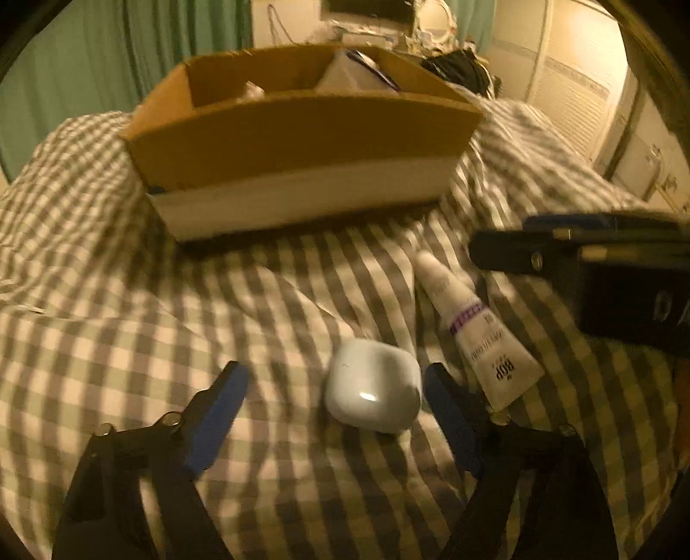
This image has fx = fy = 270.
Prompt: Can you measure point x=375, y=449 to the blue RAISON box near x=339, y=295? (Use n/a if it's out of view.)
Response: n/a

Prompt: Locate the white earbud case and estimate the distance from the camera (millimeters). (Use n/a if it's out of view.)
Response: x=372, y=390, 119 mm

Prompt: Along the viewing direction, how far away is point x=416, y=339?
Response: 153 mm

Prompt: Point x=485, y=409 nearer to the lens than the tube? (Use n/a if it's out of view.)
Response: Yes

Prompt: From this vantage point, how far off is point x=239, y=340?
Response: 139 mm

